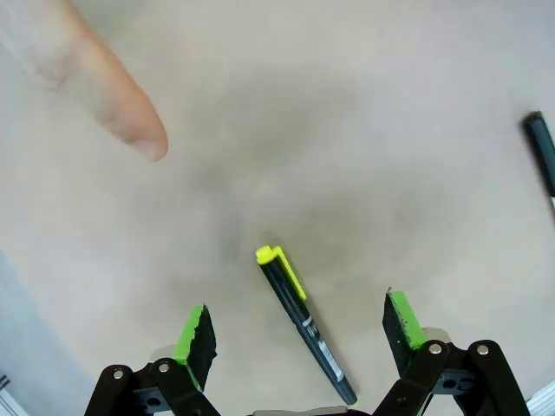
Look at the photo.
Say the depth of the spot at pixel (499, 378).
7.3 cm
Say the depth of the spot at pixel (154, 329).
19.7 cm
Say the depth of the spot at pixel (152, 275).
18.3 cm
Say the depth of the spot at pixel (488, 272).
16.4 cm
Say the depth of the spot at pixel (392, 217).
15.9 cm
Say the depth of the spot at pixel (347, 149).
15.1 cm
